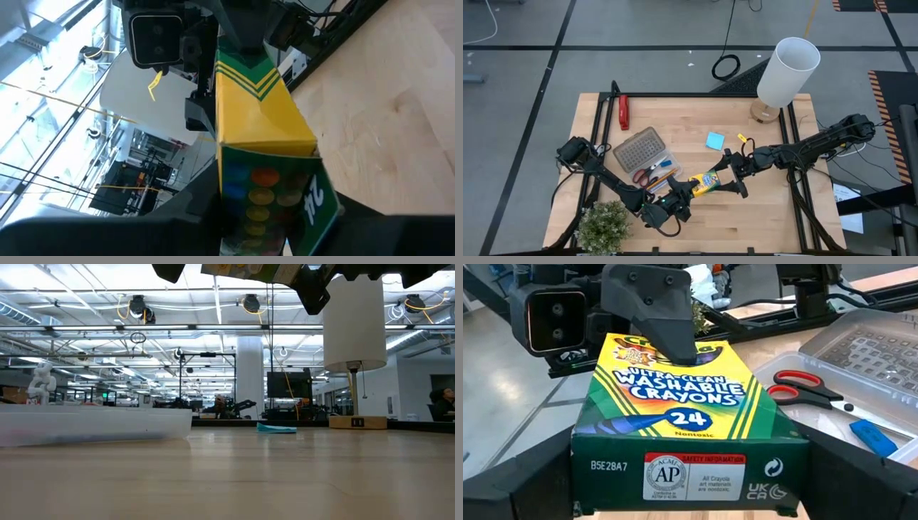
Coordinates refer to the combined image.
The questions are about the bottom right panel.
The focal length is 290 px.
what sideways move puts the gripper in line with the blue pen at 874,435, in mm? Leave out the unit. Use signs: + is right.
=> 224
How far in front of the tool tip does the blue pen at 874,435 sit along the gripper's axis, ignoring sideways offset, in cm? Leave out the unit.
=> 17.6
